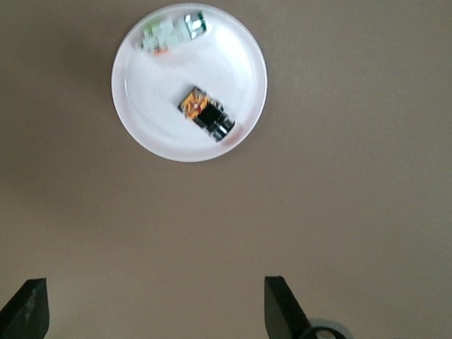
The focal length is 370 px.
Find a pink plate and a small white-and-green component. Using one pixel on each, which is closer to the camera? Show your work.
Pink plate: pixel (154, 114), depth ≈ 46.2 cm
Small white-and-green component: pixel (175, 32), depth ≈ 40.0 cm
Comparison: 40.0 < 46.2
Answer: small white-and-green component
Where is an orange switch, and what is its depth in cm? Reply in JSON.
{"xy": [206, 112], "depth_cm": 43.4}
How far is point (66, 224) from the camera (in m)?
0.519
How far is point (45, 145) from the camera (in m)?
0.485
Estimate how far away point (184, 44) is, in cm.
43.4
